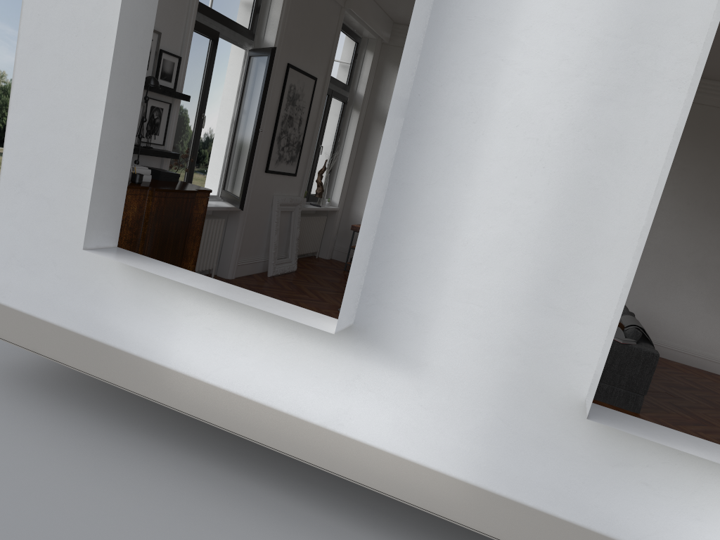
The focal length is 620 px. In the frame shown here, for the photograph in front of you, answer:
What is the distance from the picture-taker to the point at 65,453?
3.87m

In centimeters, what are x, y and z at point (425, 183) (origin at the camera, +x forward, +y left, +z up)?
(328, -35, 53)

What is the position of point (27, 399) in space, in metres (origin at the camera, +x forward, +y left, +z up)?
(4.40, 2.35, -0.82)

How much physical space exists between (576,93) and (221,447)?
127 inches

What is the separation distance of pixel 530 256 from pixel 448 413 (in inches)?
37.4

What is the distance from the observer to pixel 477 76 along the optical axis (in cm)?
314

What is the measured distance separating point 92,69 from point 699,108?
826cm

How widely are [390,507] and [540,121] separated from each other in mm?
2638

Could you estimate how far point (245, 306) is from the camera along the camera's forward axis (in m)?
3.71

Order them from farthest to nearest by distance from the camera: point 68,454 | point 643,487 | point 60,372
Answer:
point 60,372 → point 68,454 → point 643,487

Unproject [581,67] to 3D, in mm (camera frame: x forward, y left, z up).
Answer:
(2983, -1061, 1032)

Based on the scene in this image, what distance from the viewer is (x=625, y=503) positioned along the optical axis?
314 centimetres

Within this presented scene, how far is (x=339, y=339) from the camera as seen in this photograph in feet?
11.6

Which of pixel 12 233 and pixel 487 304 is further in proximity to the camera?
pixel 12 233

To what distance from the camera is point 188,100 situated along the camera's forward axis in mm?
5581

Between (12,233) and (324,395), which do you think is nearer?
(324,395)

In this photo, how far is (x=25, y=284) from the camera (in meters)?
4.22

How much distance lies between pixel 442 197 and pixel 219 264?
482 cm

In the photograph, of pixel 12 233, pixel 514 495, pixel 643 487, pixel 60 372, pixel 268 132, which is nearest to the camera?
pixel 643 487

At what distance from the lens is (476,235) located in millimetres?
3230

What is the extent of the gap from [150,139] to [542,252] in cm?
375

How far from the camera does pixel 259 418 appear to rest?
376 centimetres

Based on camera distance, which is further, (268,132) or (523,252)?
(268,132)
